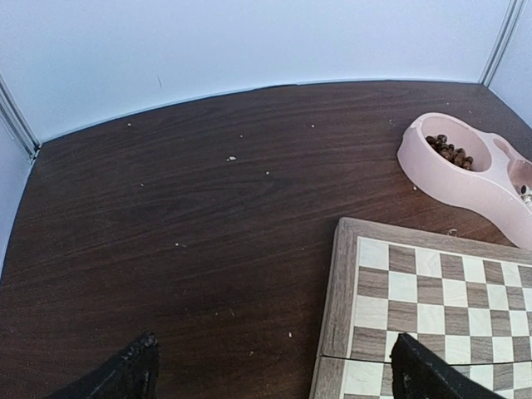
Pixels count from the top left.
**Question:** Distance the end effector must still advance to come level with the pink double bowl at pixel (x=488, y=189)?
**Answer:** 22.1cm.

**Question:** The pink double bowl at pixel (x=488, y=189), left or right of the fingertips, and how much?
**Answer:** 28.1cm to the right.

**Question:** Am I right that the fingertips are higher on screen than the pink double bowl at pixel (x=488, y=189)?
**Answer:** No.

